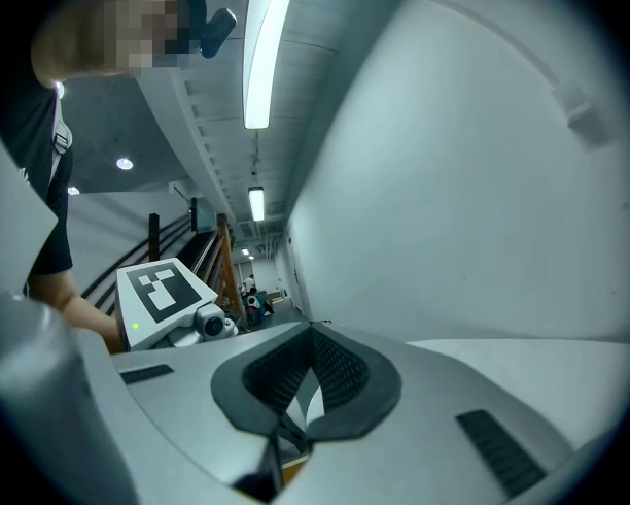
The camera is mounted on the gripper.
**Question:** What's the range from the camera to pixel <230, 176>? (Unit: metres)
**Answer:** 2.072 metres

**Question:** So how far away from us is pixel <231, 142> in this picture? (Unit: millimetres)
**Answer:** 1459 millimetres

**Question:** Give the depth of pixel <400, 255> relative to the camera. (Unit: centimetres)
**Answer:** 70.1 centimetres

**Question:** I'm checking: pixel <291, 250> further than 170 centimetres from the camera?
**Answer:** Yes

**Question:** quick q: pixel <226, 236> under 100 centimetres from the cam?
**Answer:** No

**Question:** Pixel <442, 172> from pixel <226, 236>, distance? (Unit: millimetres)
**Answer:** 3147 millimetres

